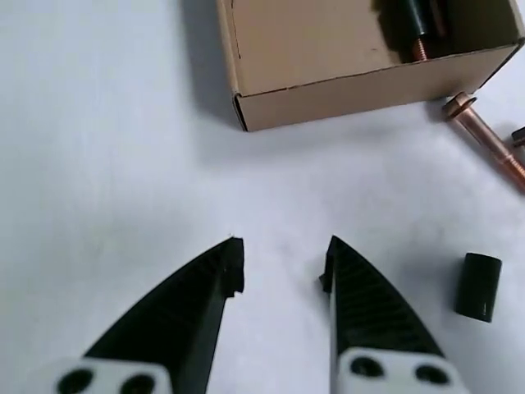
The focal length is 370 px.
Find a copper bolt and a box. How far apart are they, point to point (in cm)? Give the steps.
Copper bolt: at (484, 139), depth ≈ 22.0 cm
Box: at (344, 91), depth ≈ 20.6 cm
Difference across the image ≈ 8.9 cm
Depth difference = 22.0 - 20.6 = 1.4 cm
Straight-line distance = sqrt(difference across the image^2 + depth difference^2) = sqrt(8.9^2 + 1.4^2) = 9.0 cm
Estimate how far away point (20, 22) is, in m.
0.281
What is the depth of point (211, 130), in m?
0.247
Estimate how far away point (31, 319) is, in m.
0.227
